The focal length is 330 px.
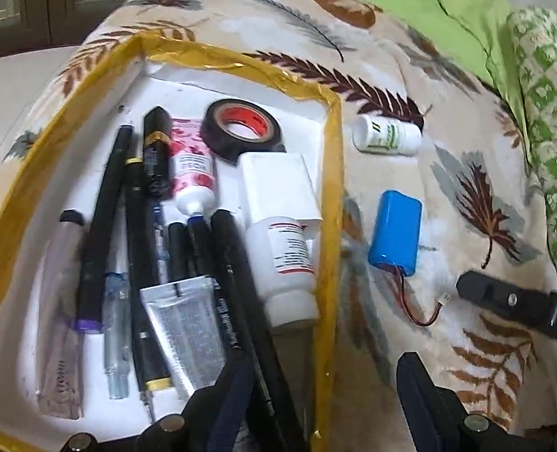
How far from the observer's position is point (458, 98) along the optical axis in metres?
0.382

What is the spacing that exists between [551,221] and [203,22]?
1.602 ft

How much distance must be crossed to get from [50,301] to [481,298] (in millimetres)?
229

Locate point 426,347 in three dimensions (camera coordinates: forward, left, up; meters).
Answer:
(0.202, -0.101, -0.083)

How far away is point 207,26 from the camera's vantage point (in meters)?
0.349

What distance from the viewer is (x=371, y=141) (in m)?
0.274

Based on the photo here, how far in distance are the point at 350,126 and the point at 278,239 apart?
17.5 cm

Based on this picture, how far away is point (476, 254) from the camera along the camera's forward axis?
0.258 metres

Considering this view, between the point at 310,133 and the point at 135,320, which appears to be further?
the point at 310,133

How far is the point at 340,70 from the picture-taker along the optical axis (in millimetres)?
344

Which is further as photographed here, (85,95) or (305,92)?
(305,92)

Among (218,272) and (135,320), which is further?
(218,272)

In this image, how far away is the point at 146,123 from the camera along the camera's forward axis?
0.224m

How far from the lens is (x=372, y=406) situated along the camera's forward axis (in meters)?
0.173

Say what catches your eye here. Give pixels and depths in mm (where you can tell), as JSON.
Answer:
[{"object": "green label", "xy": [386, 135], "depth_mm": 272}, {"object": "yellow-taped tray", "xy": [335, 208], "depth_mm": 204}, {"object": "blue battery pack", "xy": [396, 234], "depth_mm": 232}, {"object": "white bottle", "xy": [287, 268], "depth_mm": 173}, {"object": "black tape roll", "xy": [244, 128]}]

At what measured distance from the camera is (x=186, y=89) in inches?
10.67

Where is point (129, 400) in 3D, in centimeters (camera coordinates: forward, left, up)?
(14.4, 8.1, -8.6)

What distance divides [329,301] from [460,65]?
466 millimetres
